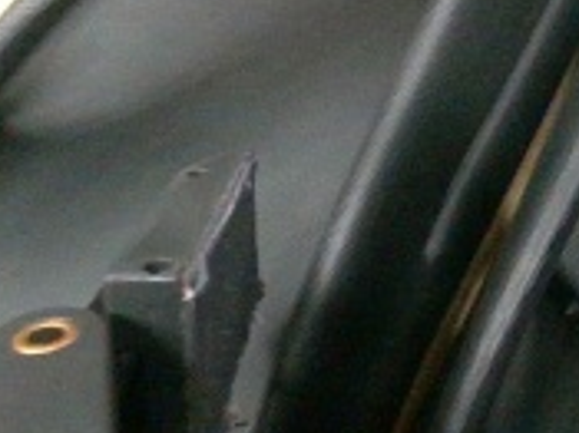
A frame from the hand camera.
camera depth of the spot at pixel column 375, row 309:
0.091 m
camera depth of the spot at pixel column 47, row 80:
0.171 m
camera depth of the spot at pixel column 104, row 87:
0.167 m
camera depth of the spot at pixel column 315, row 401:
0.092 m
camera depth of the spot at pixel column 306, row 414:
0.092 m
camera depth of the spot at pixel column 355, row 385:
0.092 m
Euclidean the spot at pixel column 47, row 80–the spot at pixel column 306, row 414:
0.113 m
distance the spot at pixel column 315, row 401 to the spot at pixel column 355, row 385:
0.005 m
